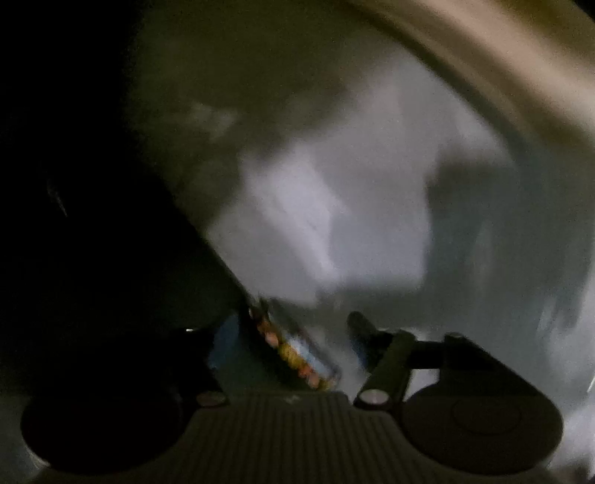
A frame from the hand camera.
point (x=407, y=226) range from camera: 14.0 cm.
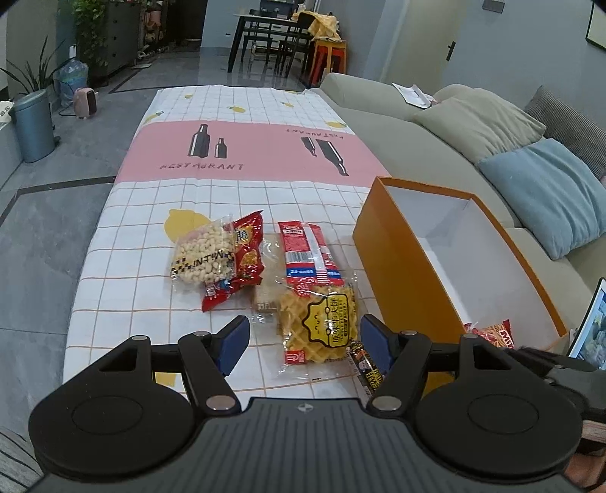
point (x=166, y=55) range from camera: 314.9 cm.
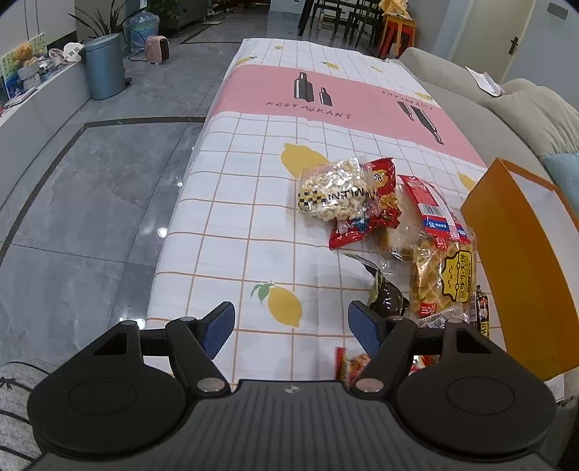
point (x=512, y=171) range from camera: 28.9 cm.
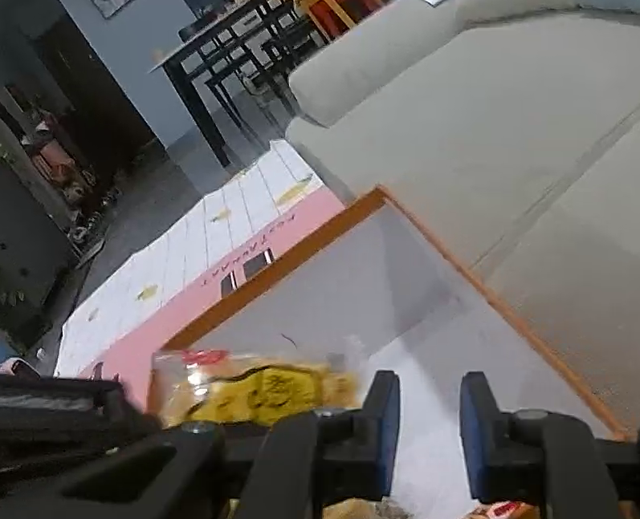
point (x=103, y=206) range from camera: 503.3 cm.
